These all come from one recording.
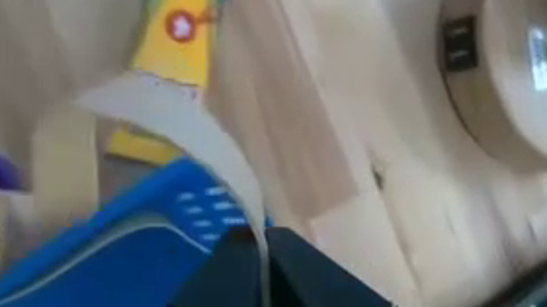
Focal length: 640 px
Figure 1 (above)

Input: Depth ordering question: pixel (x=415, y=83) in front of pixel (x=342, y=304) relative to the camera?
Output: Nope.
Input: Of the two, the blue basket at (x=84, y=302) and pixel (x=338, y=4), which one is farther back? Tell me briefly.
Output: The farther one is pixel (x=338, y=4).
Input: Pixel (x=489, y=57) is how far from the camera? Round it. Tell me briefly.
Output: 13 inches, roughly.
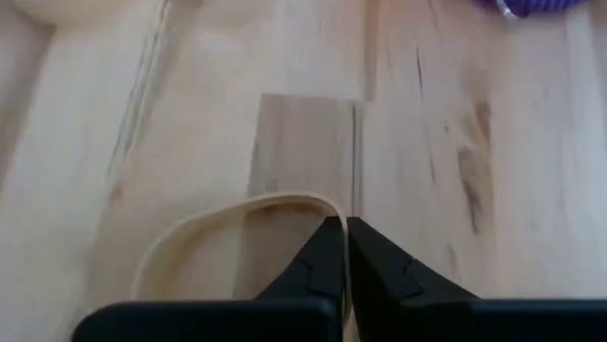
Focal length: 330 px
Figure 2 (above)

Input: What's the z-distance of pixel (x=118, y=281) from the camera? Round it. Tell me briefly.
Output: It's 4 inches away.
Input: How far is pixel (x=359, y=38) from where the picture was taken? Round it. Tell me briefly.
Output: Close to 5 inches.
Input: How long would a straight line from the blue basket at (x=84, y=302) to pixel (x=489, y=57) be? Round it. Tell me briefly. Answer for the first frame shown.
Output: I'd say 9 inches.
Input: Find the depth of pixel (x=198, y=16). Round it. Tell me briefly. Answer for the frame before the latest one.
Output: About 11 inches.
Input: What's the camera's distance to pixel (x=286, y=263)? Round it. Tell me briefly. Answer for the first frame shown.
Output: Around 4 inches.
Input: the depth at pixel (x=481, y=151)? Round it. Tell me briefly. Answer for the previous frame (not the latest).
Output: It's roughly 15 inches from the lens.
